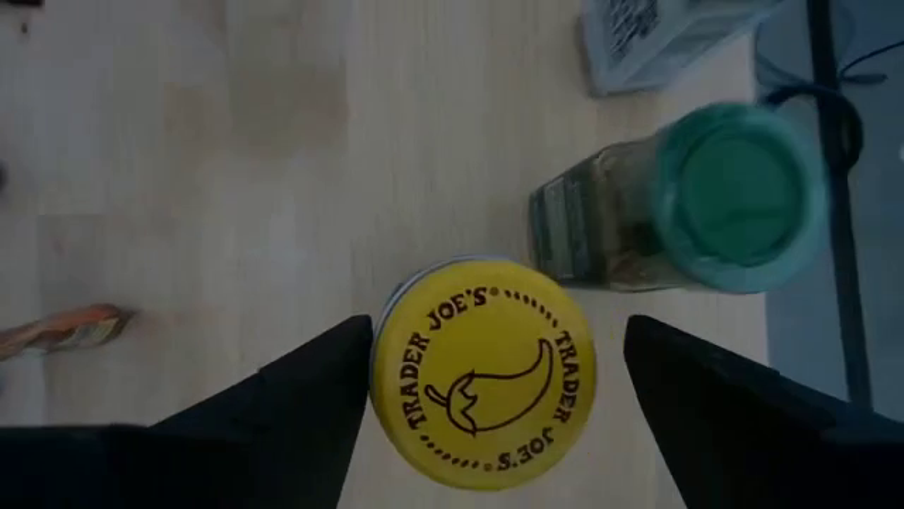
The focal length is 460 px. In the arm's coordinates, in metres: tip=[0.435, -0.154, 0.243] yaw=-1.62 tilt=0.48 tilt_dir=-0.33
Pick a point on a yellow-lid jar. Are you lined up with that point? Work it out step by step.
Yellow-lid jar: pixel (483, 371)
Spot straight below the gripper: (501, 334)
Gap right in the picture ≈ -0.008 m
Gap up in the picture ≈ -0.006 m
Picture right, in the arm's axes = (cos(yaw), sin(yaw)) = (cos(-1.62), sin(-1.62)) = (-0.049, -0.999)
Picture up, in the arm's axes = (-sin(yaw), cos(yaw)) = (0.999, -0.049)
Move = gap right × picture right + gap up × picture up = -0.008 × (-0.049, -0.999) + (-0.006) × (0.999, -0.049) = (-0.006, 0.008) m
Target = tip + move = (0.435, -0.154) + (-0.006, 0.008) = (0.429, -0.146) m
Length of the move = √((-0.006)² + 0.008²) = 0.010 m
Lined up (within 0.02 m)? 0.010 < 0.02, so yes
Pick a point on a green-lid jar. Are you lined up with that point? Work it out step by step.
Green-lid jar: pixel (735, 185)
Spot straight below the gripper: (501, 334)
Gap right in the picture ≈ 0.054 m
Gap up in the picture ≈ 0.036 m
Picture right, in the arm's axes = (cos(yaw), sin(yaw)) = (cos(-1.62), sin(-1.62)) = (-0.049, -0.999)
Picture up, in the arm's axes = (-sin(yaw), cos(yaw)) = (0.999, -0.049)
Move = gap right × picture right + gap up × picture up = 0.054 × (-0.049, -0.999) + 0.036 × (0.999, -0.049) = (0.033, -0.056) m
Target = tip + move = (0.435, -0.154) + (0.033, -0.056) = (0.468, -0.210) m
Length of the move = √(0.033² + (-0.056)²) = 0.065 m
Lined up (within 0.02 m)? 0.065 ≥ 0.02, so no
